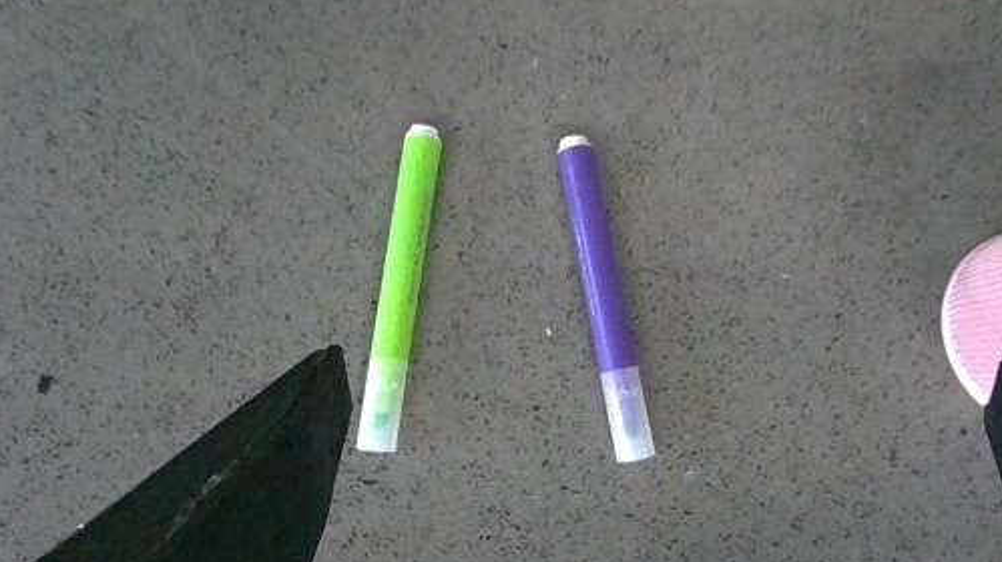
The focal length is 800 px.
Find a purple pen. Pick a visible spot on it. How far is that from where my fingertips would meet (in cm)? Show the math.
Where the fingertips would meet: pixel (660, 383), depth ~ 10.2 cm
Purple pen: pixel (579, 171), depth ~ 32.7 cm
Ahead = object depth - fingertip depth = 32.7 - 10.2 = 22.5 cm
Right of the fingertips ~ -1.3 cm
Down from the fingertips ~ -3.9 cm
Straight-line distance = sqrt(ahead**2 + right**2 + down**2) = sqrt(22.5**2 + (-1.3)**2 + (-3.9)**2) = 22.9 cm
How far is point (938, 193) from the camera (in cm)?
33.6
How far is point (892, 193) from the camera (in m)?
0.336
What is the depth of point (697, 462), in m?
0.309
